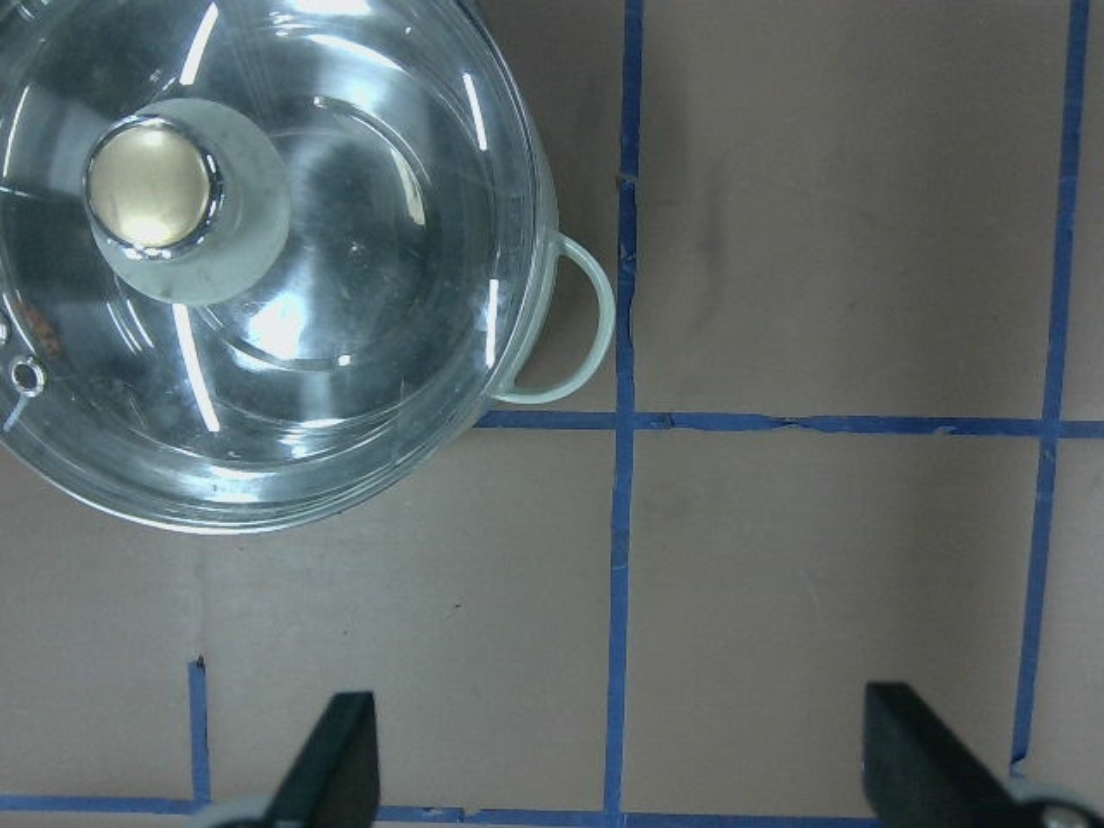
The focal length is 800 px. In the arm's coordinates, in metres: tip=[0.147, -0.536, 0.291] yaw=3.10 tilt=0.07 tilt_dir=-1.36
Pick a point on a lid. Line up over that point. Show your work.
Lid: at (278, 211)
Where the gripper would land: (587, 492)
Error right in the picture ≈ -0.107 m
Error up in the picture ≈ 0.125 m
Picture right, in the arm's axes = (cos(yaw), sin(yaw)) = (cos(3.10), sin(3.10)) = (-0.999, 0.042)
Picture up, in the arm's axes = (-sin(yaw), cos(yaw)) = (-0.042, -0.999)
Move = error right × picture right + error up × picture up = -0.107 × (-0.999, 0.042) + 0.125 × (-0.042, -0.999) = (0.102, -0.129) m
New position = tip + move = (0.147, -0.536) + (0.102, -0.129) = (0.249, -0.665) m
Distance to move = √(0.102² + (-0.129)²) = 0.164 m
Already lined up (within 0.02 m)? 0.164 ≥ 0.02, so no
